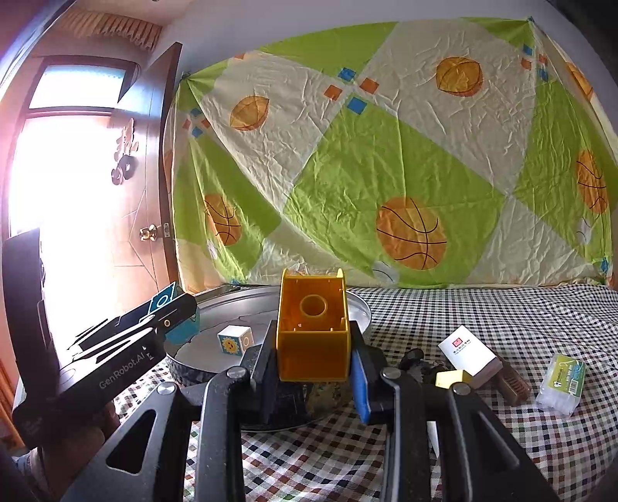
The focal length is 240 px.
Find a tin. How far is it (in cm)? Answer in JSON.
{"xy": [359, 309], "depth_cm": 29.9}
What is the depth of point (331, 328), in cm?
10.1
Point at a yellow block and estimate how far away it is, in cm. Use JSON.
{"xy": [313, 347], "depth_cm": 9.6}
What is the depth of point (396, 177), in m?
0.452
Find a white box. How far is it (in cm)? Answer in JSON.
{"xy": [467, 353], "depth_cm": 19.7}
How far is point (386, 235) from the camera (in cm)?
48.9
